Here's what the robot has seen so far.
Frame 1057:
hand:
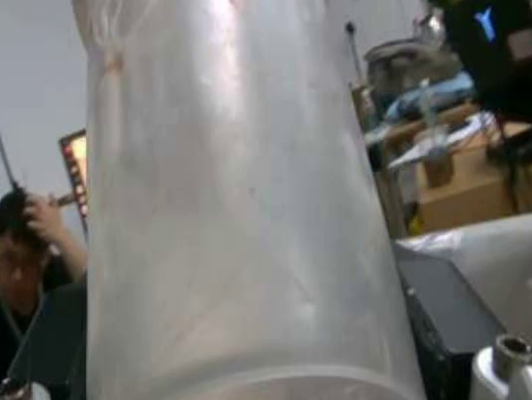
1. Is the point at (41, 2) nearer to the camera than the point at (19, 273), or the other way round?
The point at (19, 273)
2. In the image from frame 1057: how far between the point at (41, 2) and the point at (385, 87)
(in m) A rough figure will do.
2.3 m
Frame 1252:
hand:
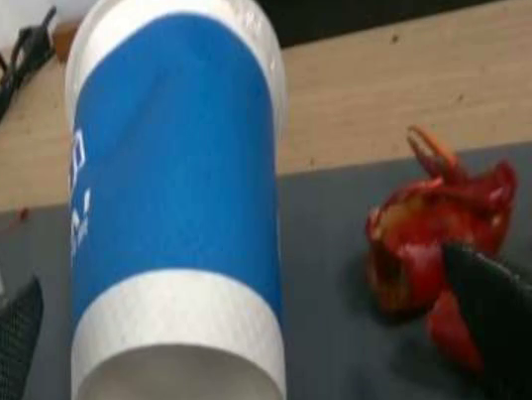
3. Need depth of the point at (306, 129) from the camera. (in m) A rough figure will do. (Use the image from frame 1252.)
0.3 m
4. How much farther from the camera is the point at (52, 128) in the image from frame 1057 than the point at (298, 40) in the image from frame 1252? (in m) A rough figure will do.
2.8 m
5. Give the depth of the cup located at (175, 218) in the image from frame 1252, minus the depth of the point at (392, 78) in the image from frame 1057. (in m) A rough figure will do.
-2.7 m
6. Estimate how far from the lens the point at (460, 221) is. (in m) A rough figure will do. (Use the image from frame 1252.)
0.2 m
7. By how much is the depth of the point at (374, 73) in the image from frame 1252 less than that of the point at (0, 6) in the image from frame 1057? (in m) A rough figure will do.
2.6 m
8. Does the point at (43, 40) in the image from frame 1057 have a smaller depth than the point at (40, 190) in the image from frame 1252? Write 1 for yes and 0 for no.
0
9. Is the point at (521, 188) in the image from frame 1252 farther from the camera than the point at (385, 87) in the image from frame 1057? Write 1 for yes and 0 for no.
0
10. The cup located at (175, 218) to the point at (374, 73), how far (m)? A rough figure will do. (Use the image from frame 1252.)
0.2 m
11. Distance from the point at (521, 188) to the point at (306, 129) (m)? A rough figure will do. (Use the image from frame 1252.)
0.1 m
